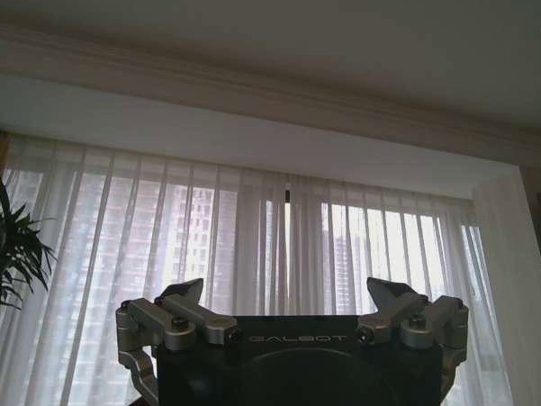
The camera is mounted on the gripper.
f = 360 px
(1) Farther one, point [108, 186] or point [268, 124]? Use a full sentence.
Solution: Of point [108, 186] and point [268, 124], the camera is farther from point [108, 186].
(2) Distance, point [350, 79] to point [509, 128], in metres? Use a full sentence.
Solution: The estimated distance from point [509, 128] to point [350, 79] is 1.21 m.
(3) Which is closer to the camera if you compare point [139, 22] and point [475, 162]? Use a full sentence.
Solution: Between point [139, 22] and point [475, 162], the one closer to the camera is point [139, 22].
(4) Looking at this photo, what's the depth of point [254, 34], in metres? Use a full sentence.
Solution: The scene depth at point [254, 34] is 1.63 m.
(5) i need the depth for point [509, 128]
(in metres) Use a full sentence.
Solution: The depth of point [509, 128] is 2.31 m.
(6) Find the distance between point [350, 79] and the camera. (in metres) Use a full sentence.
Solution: The image puts point [350, 79] at a depth of 1.91 m.
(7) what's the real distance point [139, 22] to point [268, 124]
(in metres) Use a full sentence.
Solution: The real-world distance between point [139, 22] and point [268, 124] is approximately 0.77 m.
